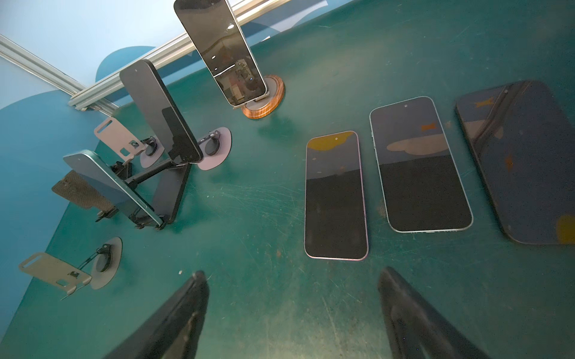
**Question:** In the wrist camera image, what side-to-side and up-down translation aligns the tool tip with the dark phone at column 162, row 114, in cm? Reply in plain English.
**Answer:** 18.5 cm left and 1.5 cm up, roughly.

**Question:** In the wrist camera image, what side-to-side and up-down translation aligns the tool tip with the pale-edged phone at column 224, row 52, in cm? Reply in plain English.
**Answer:** 8.9 cm left and 9.2 cm up, roughly.

**Question:** What distance lies between the round-plate stand at column 214, row 149 and the tips of the gripper, in cm? Reply in plain English.
**Answer:** Distance is 32.2 cm.

**Question:** Is the gripper more to the left than the green-edged phone at column 111, row 189 is? Write 1 for yes and 0 for no.
**Answer:** 0

**Question:** Please estimate the fingertips' distance from the black folding stand at column 171, row 192. (Unit: cm) Reply in plain English.
**Answer:** About 35.9 cm from the black folding stand at column 171, row 192.

**Question:** What's the forward offset of the green-edged phone at column 111, row 189 from the fingertips along the tool axis, in cm? Reply in plain English.
**Answer:** Approximately 19.2 cm.

